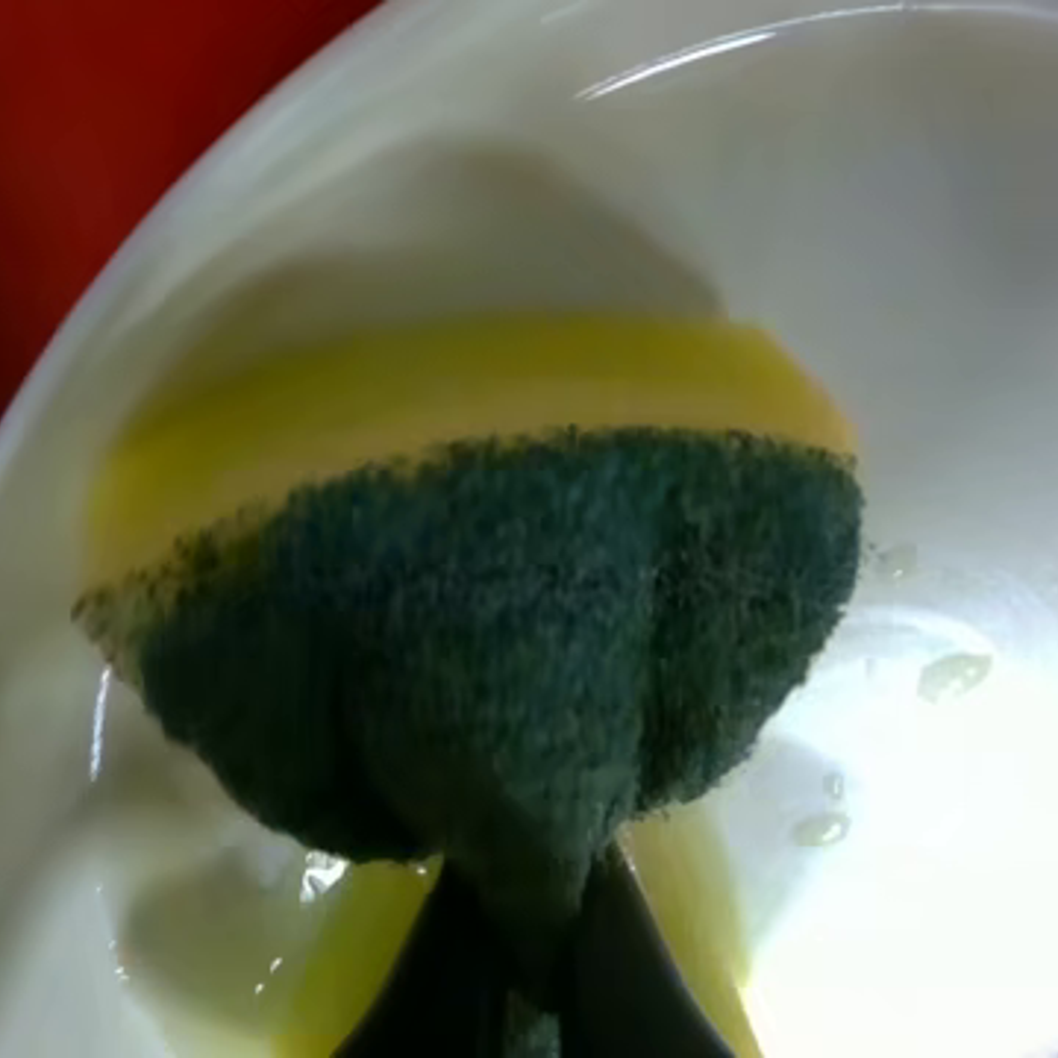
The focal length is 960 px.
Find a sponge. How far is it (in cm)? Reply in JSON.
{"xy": [477, 542], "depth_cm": 7.0}
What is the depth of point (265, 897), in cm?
9.8
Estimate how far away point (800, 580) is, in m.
0.077
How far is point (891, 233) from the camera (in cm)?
8.8
